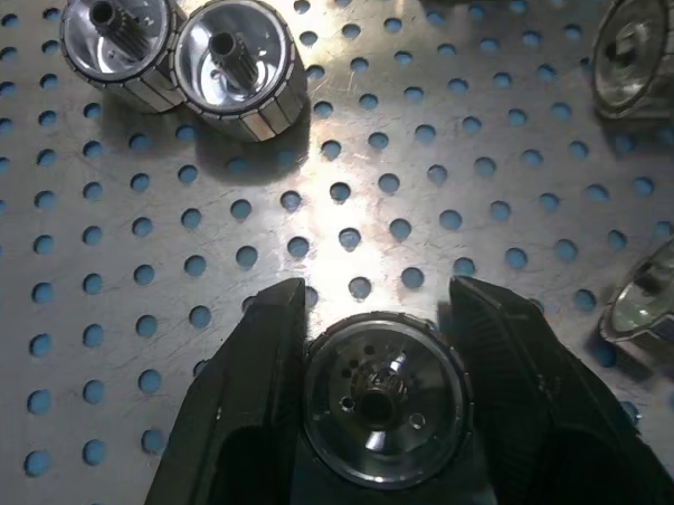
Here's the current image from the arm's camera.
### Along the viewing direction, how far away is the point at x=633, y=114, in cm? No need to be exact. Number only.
13

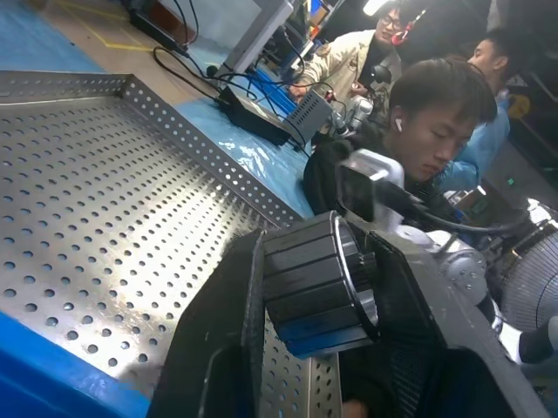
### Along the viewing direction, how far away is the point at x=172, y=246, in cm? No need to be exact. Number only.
34

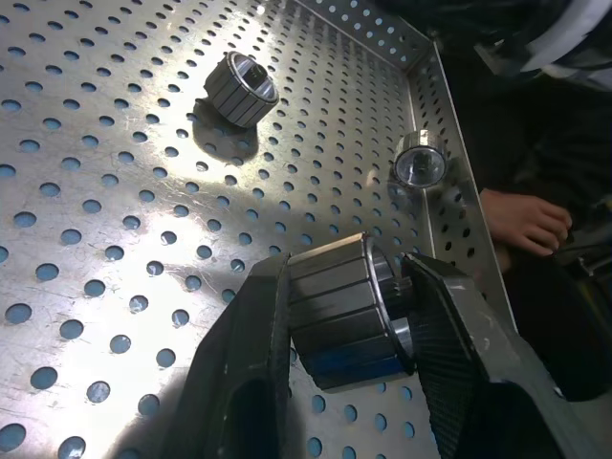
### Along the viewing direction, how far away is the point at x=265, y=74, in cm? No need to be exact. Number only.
21

